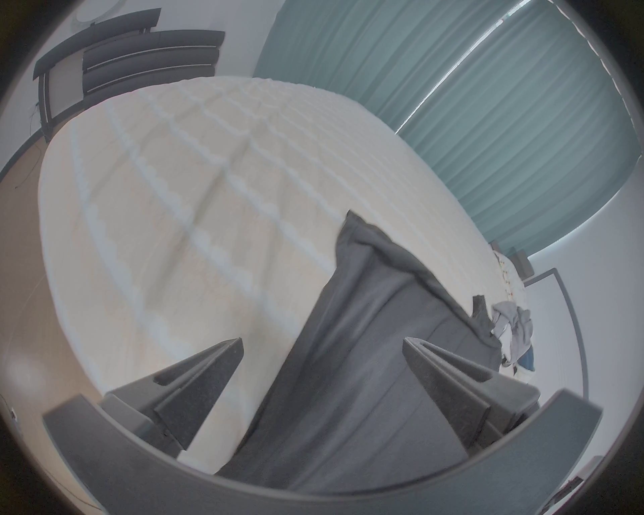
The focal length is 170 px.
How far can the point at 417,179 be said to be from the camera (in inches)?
22.54

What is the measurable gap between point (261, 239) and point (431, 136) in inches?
60.56

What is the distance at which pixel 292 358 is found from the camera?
130 mm

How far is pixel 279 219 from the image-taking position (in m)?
0.190

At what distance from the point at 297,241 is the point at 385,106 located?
60.61 inches

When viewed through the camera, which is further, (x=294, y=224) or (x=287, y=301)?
(x=294, y=224)

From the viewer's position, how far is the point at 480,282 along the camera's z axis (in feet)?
1.575

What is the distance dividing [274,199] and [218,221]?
0.236 feet

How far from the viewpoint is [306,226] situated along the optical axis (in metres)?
0.205

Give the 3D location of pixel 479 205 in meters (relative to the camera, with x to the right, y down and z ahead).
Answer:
(1.330, -0.439, 1.118)

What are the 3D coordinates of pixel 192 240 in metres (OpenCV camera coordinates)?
(-0.115, -0.015, 0.133)

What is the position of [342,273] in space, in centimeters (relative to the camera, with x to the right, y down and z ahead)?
(2.3, 1.8, 19.0)

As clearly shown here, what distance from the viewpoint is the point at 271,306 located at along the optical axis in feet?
0.480

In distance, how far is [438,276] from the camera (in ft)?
1.038

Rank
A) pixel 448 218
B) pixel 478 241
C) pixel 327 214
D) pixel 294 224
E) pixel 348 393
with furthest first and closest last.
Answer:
pixel 478 241, pixel 448 218, pixel 327 214, pixel 294 224, pixel 348 393

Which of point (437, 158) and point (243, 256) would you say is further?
point (437, 158)

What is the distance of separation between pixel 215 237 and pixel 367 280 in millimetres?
167

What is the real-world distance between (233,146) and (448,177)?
5.148ft

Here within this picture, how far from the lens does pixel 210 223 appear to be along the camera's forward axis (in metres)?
0.148

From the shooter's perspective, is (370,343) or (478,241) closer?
(370,343)

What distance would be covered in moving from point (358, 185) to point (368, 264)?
17.6 cm

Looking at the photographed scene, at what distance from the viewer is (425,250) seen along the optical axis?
0.332m

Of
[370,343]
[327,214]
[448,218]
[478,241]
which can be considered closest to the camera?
[370,343]
